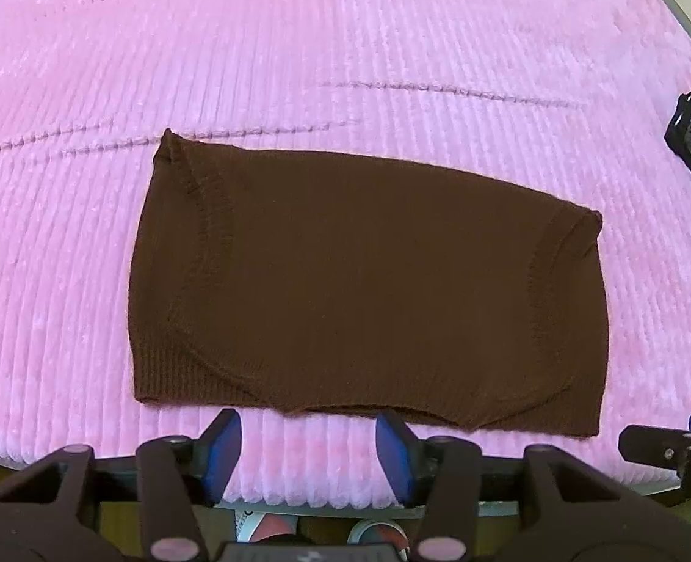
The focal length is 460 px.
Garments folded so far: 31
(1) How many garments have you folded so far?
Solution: I have folded 31 garments so far.
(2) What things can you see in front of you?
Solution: I can see a folded brown knit garment on a pink ribbed bed cover, parts of black grippers, a black item at the right edge and someone's feet at the bottom.
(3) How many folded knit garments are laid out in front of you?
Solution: Just one
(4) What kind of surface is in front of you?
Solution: A bed with a soft, ribbed cover
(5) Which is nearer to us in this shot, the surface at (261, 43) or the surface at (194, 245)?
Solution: It looks like the surface at (194, 245) is nearer.
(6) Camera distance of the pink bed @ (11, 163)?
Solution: That's 409 millimetres.
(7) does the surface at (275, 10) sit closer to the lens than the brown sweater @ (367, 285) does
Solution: no
